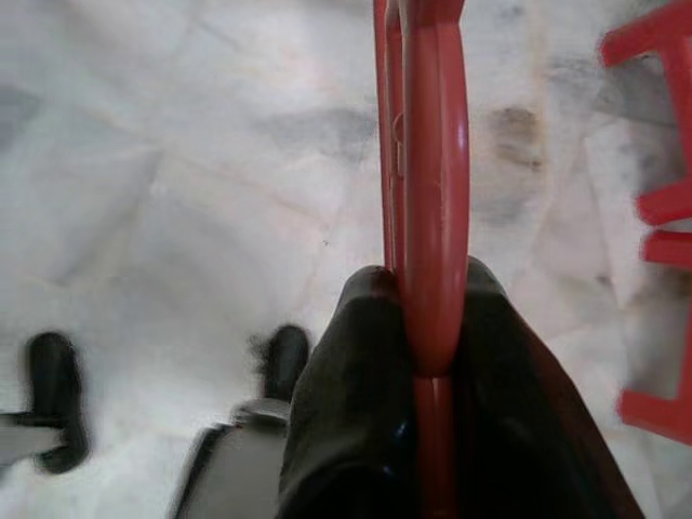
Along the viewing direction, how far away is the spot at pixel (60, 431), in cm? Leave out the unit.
61.2
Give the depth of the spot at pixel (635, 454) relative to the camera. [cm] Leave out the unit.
78.8
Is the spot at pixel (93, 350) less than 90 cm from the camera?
Yes
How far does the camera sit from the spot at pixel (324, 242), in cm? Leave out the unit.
67.3
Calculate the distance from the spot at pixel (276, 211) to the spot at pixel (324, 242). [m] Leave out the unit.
0.088
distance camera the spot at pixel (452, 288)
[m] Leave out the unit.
0.062
